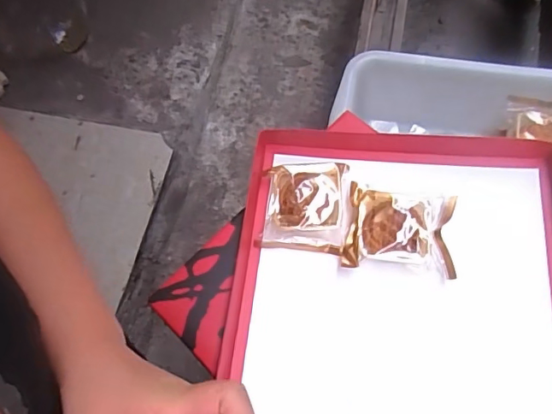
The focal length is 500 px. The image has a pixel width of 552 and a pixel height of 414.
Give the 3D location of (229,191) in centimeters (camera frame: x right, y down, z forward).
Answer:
(-12.5, -4.2, 132.8)

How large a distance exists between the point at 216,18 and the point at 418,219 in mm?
1092

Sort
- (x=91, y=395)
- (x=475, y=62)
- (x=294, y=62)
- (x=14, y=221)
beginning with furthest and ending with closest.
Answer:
(x=294, y=62)
(x=475, y=62)
(x=14, y=221)
(x=91, y=395)

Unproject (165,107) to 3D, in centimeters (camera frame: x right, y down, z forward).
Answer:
(-28.1, -25.3, 125.9)

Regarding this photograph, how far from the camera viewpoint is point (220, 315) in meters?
0.58

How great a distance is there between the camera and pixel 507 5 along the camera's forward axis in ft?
5.17

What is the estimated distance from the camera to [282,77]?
4.825 ft

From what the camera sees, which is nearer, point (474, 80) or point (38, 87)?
point (474, 80)

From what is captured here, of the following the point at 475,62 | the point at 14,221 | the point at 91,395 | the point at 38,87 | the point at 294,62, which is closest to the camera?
the point at 91,395

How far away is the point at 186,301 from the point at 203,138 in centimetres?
87.5

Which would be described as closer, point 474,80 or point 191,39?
point 474,80

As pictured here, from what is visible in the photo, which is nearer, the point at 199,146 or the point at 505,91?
the point at 505,91

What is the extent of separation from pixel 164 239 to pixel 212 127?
36.1 centimetres

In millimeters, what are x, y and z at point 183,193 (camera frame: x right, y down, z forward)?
(-243, -35, 1303)

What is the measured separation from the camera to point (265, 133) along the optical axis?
0.62 meters

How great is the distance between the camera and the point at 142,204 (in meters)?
1.11

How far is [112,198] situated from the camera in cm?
113.2

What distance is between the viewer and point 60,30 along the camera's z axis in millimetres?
1378

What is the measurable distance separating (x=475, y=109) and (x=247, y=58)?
2.824 feet

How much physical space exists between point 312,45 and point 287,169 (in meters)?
1.04

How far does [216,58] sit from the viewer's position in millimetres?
1442

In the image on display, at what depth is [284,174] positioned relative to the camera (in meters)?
0.59

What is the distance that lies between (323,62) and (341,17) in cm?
16.9
